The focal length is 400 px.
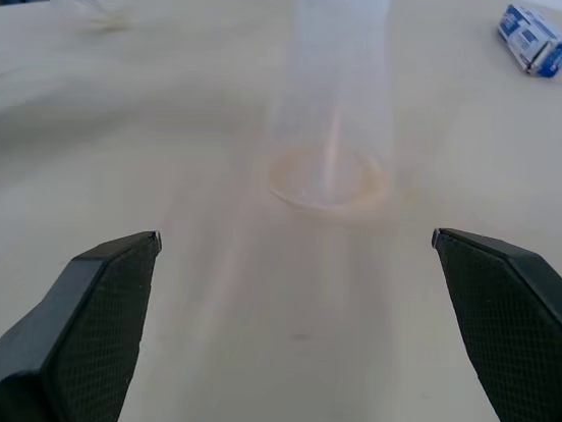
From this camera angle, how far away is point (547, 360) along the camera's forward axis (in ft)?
0.203

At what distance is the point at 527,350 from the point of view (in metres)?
0.066

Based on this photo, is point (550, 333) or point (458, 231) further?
point (458, 231)

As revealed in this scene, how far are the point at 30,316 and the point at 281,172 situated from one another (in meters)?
0.230

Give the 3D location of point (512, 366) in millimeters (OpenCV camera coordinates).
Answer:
(41, 27, 69)

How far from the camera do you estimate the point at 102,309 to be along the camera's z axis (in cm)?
6.8

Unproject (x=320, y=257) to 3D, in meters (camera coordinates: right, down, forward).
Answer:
(0.022, 0.026, 0.221)

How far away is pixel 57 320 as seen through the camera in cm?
6.0

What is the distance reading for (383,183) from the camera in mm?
277

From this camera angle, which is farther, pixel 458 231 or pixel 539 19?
pixel 539 19

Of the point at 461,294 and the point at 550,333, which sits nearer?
the point at 550,333

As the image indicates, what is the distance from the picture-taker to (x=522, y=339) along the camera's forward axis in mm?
67

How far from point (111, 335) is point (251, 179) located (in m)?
0.211

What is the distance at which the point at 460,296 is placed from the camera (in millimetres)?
89

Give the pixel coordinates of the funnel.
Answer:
[99,15]

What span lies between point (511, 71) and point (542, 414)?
480 millimetres

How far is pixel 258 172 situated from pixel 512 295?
0.225 m

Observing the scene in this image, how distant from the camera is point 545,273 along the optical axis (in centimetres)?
7.0
